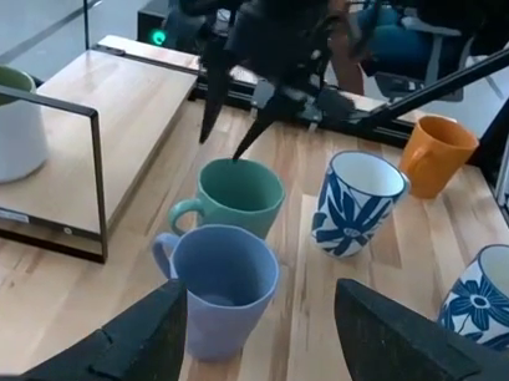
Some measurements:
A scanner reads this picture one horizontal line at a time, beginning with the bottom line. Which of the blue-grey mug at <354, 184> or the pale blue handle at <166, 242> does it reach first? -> The pale blue handle
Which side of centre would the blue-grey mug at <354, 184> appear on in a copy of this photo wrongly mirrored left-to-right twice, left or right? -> Right
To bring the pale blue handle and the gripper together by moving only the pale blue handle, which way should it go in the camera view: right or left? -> Right
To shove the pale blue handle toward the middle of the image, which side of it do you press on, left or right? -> Left
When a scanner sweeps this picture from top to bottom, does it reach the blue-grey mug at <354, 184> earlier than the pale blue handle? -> Yes
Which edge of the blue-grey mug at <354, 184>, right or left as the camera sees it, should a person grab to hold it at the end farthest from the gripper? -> Right
